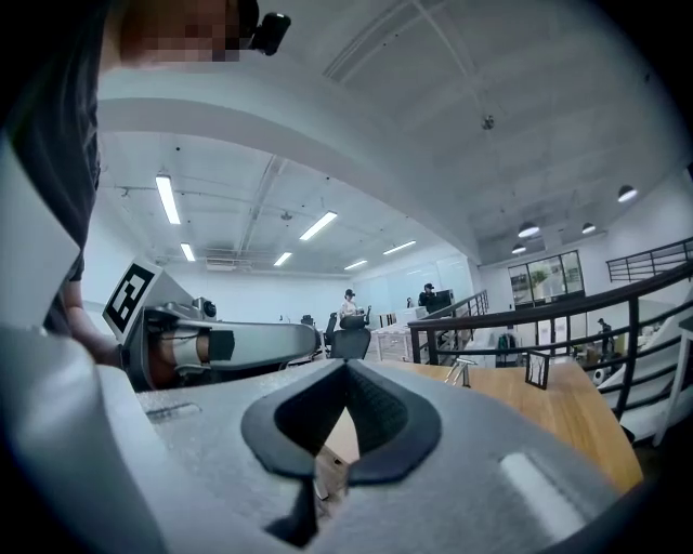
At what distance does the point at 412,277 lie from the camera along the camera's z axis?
5550mm

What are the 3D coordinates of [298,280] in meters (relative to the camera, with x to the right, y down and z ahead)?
(-1.817, 0.160, 5.710)

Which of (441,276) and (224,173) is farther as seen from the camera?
(441,276)

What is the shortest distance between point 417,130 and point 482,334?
413.9 centimetres

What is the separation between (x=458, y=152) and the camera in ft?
7.20

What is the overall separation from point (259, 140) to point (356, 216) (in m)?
3.78

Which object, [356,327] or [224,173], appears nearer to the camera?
[356,327]

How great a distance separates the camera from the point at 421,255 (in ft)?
17.89

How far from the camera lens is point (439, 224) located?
2046 millimetres

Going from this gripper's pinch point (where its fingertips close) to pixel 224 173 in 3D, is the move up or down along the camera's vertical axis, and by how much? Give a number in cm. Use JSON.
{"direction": "up", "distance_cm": 165.2}

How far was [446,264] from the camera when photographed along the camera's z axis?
15.860 ft

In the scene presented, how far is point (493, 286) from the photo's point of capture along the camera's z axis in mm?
5384

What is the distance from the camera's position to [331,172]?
1049 millimetres

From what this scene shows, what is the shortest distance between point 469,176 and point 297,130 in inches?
153.18

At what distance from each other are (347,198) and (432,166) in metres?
1.91

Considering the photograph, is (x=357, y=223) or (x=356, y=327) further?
(x=357, y=223)

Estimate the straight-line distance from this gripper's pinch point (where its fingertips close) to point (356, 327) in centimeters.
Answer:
155.8

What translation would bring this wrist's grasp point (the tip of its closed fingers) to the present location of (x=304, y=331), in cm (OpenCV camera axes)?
(-2.6, -1.1, 1.0)

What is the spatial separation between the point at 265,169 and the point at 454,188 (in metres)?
4.00

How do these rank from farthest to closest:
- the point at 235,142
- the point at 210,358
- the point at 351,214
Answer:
the point at 351,214
the point at 235,142
the point at 210,358

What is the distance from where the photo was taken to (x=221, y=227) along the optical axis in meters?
3.27

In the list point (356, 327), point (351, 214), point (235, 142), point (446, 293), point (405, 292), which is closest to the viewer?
point (235, 142)

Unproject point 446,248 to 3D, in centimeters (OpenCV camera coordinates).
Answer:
(325.0, -93.4, 490.7)

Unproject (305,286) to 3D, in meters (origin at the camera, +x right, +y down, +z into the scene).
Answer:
(-1.561, 0.359, 5.804)

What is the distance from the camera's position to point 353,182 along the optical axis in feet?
3.87

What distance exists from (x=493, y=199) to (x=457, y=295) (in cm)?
307.1

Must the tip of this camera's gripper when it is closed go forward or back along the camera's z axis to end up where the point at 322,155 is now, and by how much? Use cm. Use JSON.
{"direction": "forward", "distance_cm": 78.2}
